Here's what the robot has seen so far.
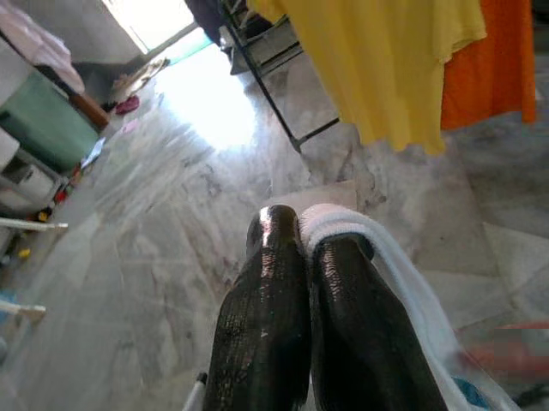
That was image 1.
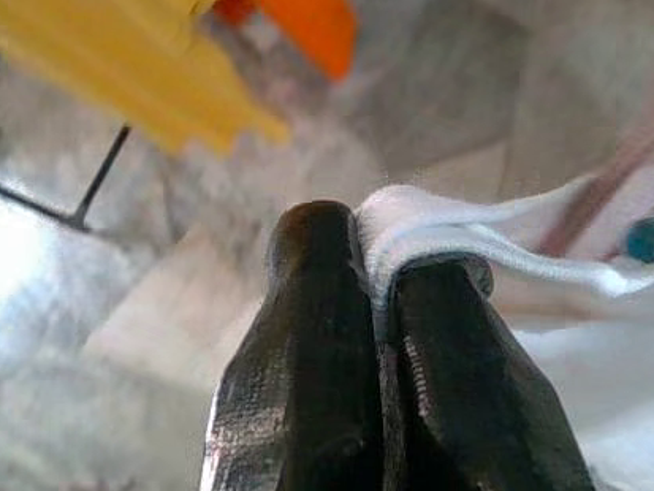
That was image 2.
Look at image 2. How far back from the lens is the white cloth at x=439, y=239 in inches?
3.1
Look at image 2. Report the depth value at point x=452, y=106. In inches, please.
38.9
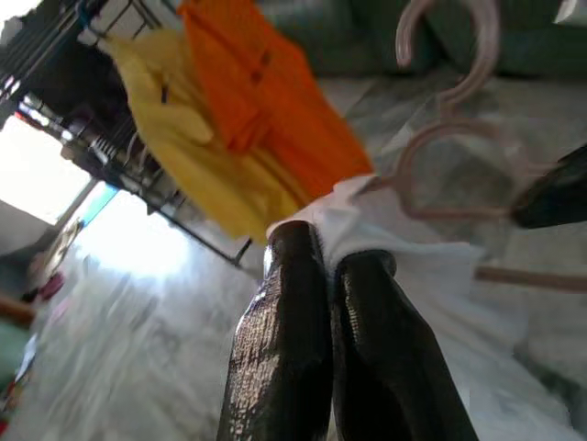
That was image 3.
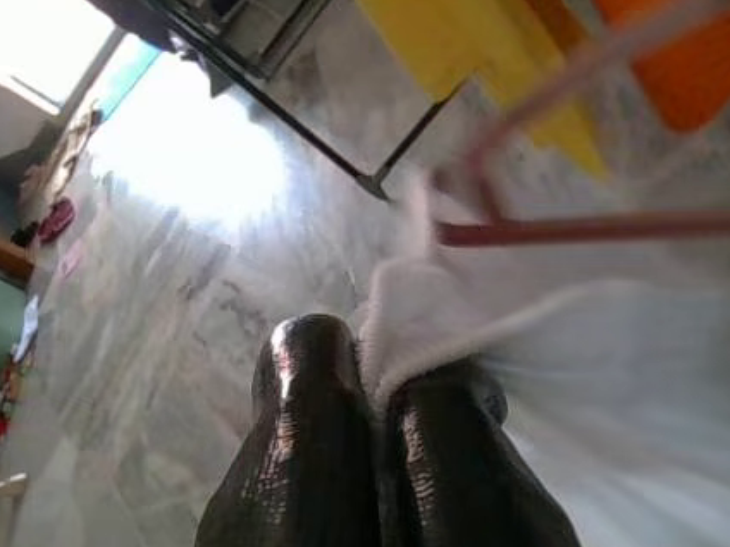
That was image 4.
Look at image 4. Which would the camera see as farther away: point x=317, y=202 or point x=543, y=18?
point x=317, y=202
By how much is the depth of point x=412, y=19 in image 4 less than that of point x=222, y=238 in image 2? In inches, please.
18.9
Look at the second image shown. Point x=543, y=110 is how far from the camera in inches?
36.5
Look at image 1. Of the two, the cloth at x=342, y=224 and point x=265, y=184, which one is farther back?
point x=265, y=184
